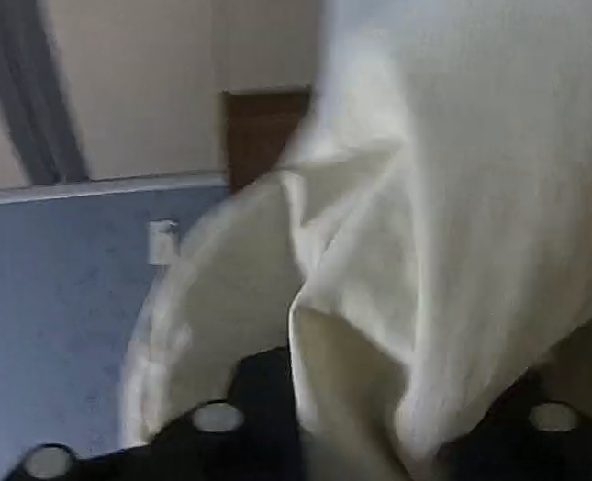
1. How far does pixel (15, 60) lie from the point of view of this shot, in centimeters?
roughly 156.5 centimeters
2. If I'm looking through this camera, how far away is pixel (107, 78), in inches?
roughly 65.9 inches
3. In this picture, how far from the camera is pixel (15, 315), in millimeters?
roughly 1823 millimeters
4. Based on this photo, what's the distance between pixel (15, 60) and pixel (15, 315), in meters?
roughly 0.858 meters
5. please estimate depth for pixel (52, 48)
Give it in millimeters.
roughly 1548 millimeters
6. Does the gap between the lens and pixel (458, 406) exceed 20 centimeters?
no
